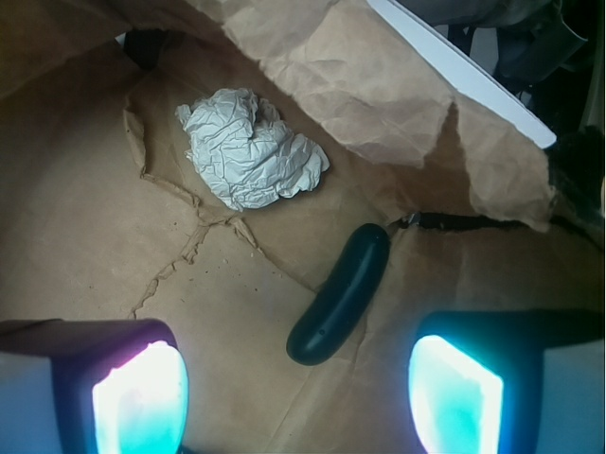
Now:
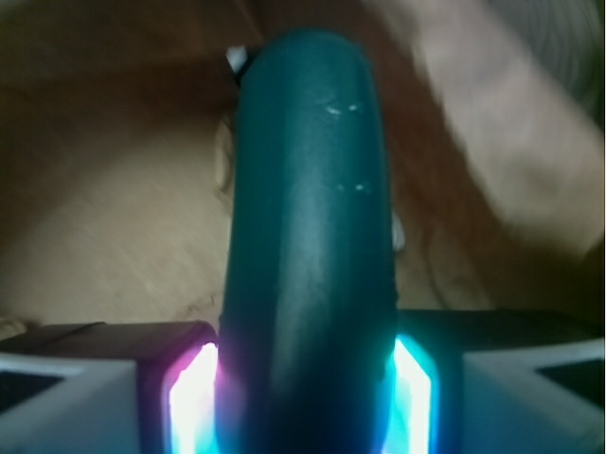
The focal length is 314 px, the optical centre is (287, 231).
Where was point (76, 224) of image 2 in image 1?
[38, 235]
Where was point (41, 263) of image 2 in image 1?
[22, 277]
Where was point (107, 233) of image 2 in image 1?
[68, 234]
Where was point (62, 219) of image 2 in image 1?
[24, 234]
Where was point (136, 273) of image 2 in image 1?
[107, 262]
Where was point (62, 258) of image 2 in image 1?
[38, 268]
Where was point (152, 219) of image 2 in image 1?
[104, 211]
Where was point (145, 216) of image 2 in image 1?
[96, 209]
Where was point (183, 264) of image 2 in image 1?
[145, 243]
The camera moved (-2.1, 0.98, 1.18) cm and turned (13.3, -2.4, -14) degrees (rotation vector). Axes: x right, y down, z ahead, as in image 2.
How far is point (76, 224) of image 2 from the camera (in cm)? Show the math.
Same point in image 1: (38, 235)
Lens distortion: too large to triangulate
Depth by eye ≈ 13.9 cm
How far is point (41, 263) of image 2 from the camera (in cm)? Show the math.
Same point in image 1: (22, 277)
Lens distortion: too large to triangulate
Depth by eye ≈ 13.3 cm
